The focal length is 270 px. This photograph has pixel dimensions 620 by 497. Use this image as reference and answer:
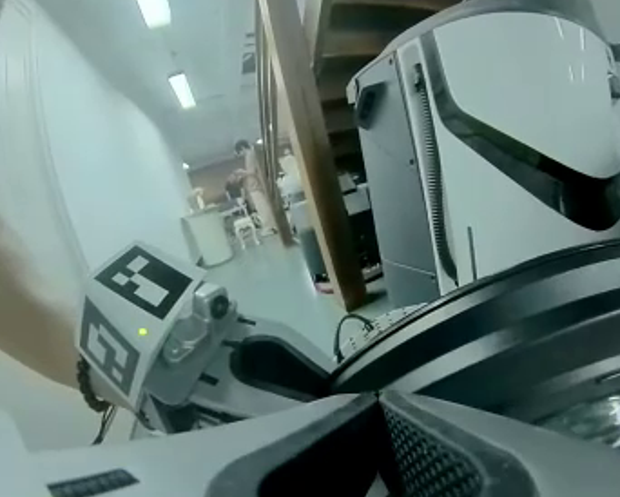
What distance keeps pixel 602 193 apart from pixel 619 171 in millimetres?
96

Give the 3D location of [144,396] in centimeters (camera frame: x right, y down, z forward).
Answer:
(-10.9, 9.0, 15.7)

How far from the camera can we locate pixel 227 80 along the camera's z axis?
352.7 centimetres

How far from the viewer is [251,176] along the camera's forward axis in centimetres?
398.2

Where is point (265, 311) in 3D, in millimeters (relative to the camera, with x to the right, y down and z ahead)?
(-325, 444, 1981)

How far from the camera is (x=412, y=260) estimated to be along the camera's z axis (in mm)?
728

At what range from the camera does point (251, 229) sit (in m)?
4.059

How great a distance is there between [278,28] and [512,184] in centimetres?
130.4

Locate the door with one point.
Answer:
(595, 323)

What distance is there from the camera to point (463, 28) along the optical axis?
38.0 cm

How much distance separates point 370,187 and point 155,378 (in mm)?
775

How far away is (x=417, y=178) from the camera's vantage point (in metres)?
0.608

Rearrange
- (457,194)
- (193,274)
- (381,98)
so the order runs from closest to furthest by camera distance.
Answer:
(193,274) → (457,194) → (381,98)

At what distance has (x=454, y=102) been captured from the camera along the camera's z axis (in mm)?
455

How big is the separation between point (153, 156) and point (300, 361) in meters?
3.560

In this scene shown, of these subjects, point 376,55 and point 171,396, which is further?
point 376,55

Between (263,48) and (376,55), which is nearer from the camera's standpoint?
(376,55)

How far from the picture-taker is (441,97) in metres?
0.476
